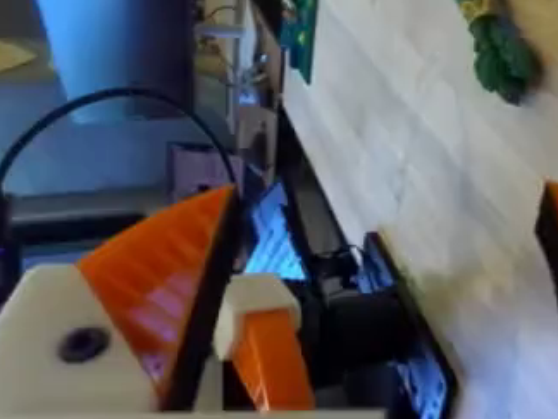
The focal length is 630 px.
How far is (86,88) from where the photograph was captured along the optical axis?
6.231 feet

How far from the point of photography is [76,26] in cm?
169.4

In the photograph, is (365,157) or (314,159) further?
(314,159)

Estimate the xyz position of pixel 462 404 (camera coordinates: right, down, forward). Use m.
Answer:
(0.139, 0.147, 0.469)

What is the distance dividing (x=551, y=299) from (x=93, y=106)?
1.811 m

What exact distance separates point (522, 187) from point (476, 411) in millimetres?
182

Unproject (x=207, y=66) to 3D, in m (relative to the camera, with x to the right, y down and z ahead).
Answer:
(-0.272, -0.560, 2.502)

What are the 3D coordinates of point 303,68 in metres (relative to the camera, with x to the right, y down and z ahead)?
(0.034, -0.189, 0.837)

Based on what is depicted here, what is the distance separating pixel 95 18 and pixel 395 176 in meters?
1.335

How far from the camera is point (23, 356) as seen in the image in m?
0.146

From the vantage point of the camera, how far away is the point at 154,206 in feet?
12.459

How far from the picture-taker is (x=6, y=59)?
346.6 cm

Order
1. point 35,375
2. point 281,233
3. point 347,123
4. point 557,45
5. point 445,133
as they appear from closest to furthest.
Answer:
point 35,375
point 557,45
point 445,133
point 347,123
point 281,233

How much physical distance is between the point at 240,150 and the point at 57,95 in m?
1.685

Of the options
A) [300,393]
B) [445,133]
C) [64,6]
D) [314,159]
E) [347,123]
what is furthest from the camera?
[64,6]

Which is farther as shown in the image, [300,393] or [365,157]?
[365,157]

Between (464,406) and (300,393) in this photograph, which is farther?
(464,406)

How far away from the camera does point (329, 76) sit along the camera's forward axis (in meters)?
0.738

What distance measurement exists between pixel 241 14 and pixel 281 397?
1861mm

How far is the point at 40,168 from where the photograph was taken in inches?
139.00

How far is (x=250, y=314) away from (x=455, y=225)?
21.3 centimetres

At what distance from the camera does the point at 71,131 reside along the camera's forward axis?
3.380 m

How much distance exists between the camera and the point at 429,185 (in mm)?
487
